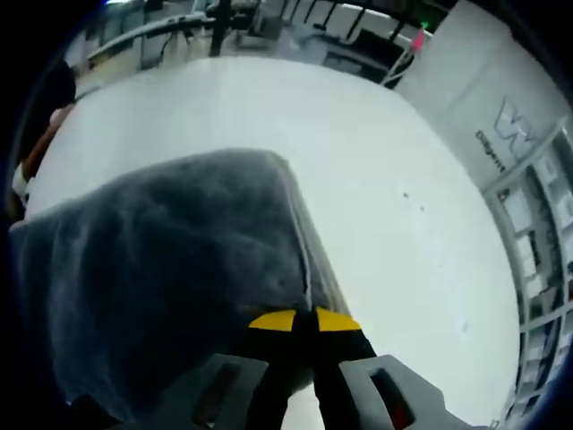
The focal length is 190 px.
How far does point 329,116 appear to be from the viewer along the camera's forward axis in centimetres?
26.6

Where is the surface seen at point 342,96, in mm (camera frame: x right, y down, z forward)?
(96, -273, 336)

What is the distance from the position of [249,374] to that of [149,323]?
8.6cm

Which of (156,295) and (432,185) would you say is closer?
(156,295)

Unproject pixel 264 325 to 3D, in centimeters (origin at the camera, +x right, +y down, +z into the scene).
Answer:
(-1.7, 5.3, 8.8)

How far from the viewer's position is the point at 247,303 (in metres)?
0.111

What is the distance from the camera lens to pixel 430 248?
20.5 cm

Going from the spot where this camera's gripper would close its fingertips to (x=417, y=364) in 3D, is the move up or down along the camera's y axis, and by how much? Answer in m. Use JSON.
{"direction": "down", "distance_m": 0.092}

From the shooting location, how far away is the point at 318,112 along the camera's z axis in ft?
0.856

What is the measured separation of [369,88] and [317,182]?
524mm

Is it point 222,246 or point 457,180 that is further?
point 457,180

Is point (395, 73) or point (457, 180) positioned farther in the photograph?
point (395, 73)

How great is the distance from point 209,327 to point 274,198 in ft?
0.350

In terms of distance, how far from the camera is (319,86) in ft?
1.066

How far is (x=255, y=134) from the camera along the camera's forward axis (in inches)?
7.65

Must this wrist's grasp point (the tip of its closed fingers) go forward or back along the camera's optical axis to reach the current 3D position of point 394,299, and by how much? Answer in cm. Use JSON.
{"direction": "forward", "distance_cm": 2.7}

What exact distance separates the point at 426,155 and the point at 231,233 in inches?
17.41

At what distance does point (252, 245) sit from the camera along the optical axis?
5.03 inches

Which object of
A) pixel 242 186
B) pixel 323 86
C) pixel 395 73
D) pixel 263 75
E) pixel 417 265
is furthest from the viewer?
pixel 395 73

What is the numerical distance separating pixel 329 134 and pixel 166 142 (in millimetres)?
203

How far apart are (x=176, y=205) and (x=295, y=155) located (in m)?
0.130

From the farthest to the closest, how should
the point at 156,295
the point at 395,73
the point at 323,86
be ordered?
the point at 395,73 → the point at 323,86 → the point at 156,295

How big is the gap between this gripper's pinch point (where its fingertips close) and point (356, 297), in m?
0.042

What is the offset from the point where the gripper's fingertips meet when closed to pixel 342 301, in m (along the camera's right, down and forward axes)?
(0.023, 0.004, 0.007)

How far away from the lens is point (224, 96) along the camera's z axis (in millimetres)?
217

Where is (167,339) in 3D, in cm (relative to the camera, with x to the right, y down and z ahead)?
(-8.4, 7.5, 8.4)

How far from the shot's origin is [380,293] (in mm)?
154
